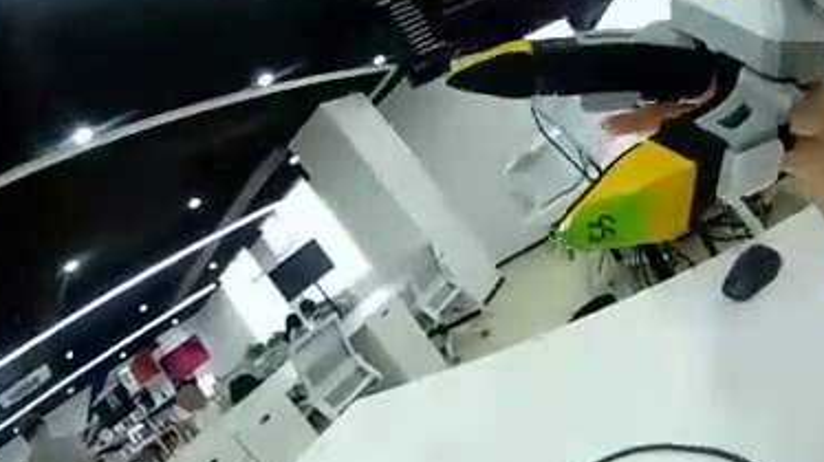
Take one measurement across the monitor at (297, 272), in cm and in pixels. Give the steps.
True size: about 55.9 cm
Edges: (277, 288), (322, 253)
Apparent size = sqrt((322 - 277)^2 + (288 - 253)^2) = 57 px
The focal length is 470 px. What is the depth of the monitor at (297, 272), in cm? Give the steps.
Distance = focal length * true size / apparent size = 470 * 55.9 / 57 = 460.9 cm
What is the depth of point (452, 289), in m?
4.069
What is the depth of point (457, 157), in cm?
544.1
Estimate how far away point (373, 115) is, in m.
5.090
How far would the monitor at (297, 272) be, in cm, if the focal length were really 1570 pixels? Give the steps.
Distance = focal length * true size / apparent size = 1570 * 55.9 / 57 = 1539.7 cm
